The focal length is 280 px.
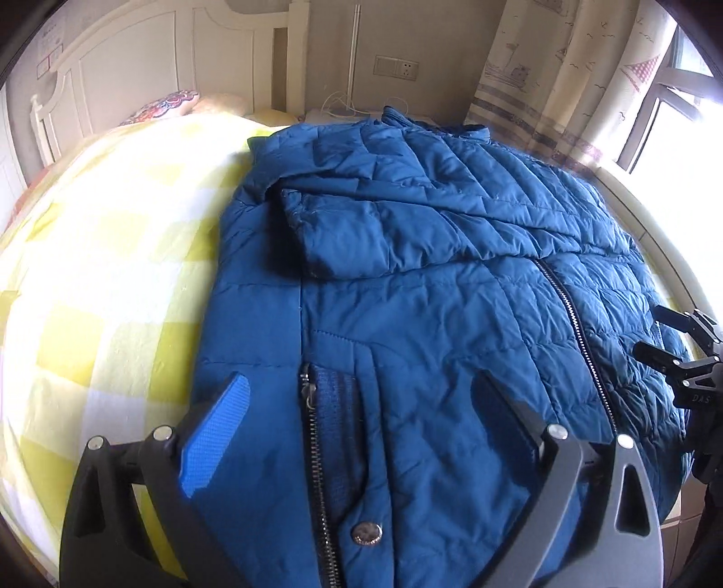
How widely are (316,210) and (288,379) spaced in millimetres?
105

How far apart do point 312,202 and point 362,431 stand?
0.487 feet

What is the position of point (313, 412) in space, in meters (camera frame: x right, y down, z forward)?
(-0.023, 0.055, 0.128)

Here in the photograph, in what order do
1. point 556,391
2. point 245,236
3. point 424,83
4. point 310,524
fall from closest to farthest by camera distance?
point 310,524 < point 556,391 < point 245,236 < point 424,83

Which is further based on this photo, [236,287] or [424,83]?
[424,83]

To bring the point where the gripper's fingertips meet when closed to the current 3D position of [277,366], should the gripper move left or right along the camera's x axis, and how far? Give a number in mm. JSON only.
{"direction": "left", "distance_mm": 43}

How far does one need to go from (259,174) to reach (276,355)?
0.154m

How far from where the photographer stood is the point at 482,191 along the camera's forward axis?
21.3cm

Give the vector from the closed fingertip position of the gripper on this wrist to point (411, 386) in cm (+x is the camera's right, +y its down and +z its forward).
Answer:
(2.7, 1.0, 0.8)

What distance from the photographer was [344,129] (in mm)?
266

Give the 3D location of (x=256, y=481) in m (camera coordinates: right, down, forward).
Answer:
(-0.047, 0.084, 0.103)

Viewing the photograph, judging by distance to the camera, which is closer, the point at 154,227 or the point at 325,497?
the point at 325,497

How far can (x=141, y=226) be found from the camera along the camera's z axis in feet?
0.620

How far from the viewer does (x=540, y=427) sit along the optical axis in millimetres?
67

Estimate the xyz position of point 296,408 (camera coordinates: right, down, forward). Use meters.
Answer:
(-0.031, 0.054, 0.128)

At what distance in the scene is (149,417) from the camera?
0.121 m

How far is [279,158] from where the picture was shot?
217mm

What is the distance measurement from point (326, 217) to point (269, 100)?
3.350 feet

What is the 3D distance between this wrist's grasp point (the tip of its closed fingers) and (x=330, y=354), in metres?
0.024

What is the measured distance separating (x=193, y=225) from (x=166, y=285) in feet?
0.223

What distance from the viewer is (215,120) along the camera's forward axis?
33.4cm

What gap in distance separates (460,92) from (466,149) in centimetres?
99.2

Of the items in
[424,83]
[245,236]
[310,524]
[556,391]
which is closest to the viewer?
[310,524]

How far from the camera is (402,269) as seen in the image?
174 mm

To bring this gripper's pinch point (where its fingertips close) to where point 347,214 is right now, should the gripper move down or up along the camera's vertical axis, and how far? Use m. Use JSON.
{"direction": "up", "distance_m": 0.087}

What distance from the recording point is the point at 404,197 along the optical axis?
7.72 inches

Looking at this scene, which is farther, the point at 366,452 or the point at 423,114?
the point at 423,114
